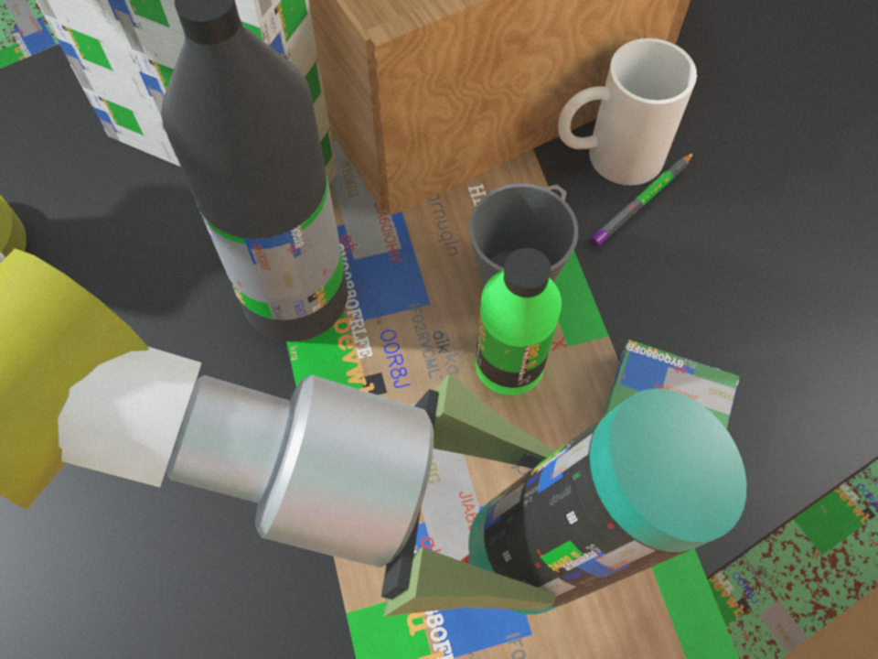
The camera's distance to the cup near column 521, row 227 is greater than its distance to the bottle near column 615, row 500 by 36.8 centimeters.
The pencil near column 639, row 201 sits 74.4 centimeters from the camera.
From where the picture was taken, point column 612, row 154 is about 73.6 centimeters away.
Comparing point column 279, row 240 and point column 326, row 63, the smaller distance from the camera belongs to point column 279, row 240.
